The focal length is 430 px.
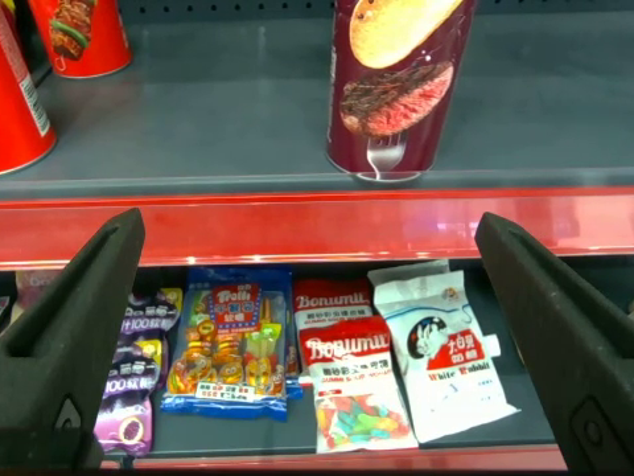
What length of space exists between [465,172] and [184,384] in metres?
0.45

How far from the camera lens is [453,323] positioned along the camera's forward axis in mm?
619

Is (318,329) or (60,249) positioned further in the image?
(318,329)

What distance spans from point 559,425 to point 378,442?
0.50 m

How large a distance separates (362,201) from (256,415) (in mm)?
406

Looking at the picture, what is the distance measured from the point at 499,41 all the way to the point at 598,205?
235 millimetres

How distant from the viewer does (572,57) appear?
0.40 m

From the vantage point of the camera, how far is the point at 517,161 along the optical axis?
0.889 feet

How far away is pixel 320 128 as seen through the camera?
29.5 centimetres

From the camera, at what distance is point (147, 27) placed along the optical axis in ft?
1.44

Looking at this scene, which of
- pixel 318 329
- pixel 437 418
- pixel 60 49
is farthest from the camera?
pixel 318 329

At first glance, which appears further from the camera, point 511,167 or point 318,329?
point 318,329

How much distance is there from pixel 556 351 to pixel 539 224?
0.18m

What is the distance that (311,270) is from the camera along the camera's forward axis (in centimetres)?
71.8

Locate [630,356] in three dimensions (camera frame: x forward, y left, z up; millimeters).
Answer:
(83, -56, -21)

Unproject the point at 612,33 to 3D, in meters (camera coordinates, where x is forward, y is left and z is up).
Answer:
(0.447, -0.282, 0.196)

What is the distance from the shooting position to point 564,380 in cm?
8.9

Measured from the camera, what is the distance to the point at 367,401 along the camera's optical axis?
55.9 cm

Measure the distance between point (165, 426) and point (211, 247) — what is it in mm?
401

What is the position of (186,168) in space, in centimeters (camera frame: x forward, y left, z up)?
(25.2, 7.7, 4.1)

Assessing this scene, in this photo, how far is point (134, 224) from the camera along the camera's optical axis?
11.6 cm

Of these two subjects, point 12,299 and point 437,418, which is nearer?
point 437,418

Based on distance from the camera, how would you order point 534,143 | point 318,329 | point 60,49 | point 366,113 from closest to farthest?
point 366,113
point 534,143
point 60,49
point 318,329
